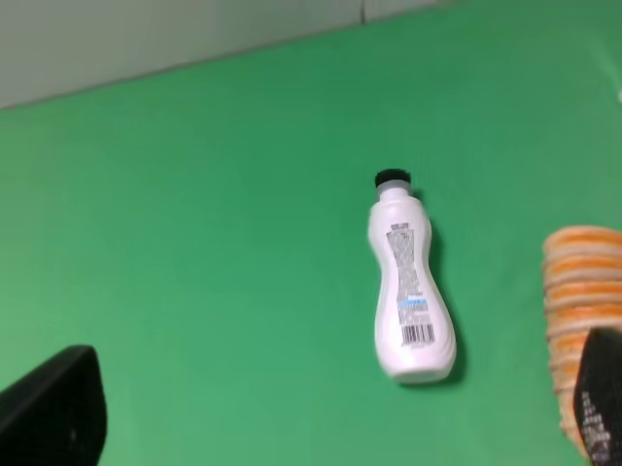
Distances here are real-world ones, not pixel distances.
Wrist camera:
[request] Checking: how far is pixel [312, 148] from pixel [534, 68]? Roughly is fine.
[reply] Around 192 millimetres, point to point.
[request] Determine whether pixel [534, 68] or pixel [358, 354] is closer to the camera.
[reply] Pixel [358, 354] is the nearer one.
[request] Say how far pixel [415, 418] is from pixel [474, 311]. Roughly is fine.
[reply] Roughly 77 millimetres in a straight line.
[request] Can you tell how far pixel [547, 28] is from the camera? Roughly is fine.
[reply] Roughly 512 millimetres from the viewpoint.
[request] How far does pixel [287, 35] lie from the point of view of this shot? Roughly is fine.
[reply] It's 566 millimetres away.
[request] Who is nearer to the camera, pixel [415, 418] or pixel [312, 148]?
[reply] Looks like pixel [415, 418].
